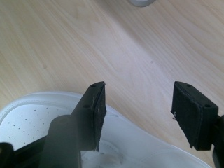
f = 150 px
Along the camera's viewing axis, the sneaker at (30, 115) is 17 cm out.
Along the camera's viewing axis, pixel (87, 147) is 8 cm out.
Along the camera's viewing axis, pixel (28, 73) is 25 cm out.
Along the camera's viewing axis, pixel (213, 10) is 22 cm out.
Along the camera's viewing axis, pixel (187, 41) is 22 cm out.
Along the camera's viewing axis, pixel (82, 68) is 23 cm out.
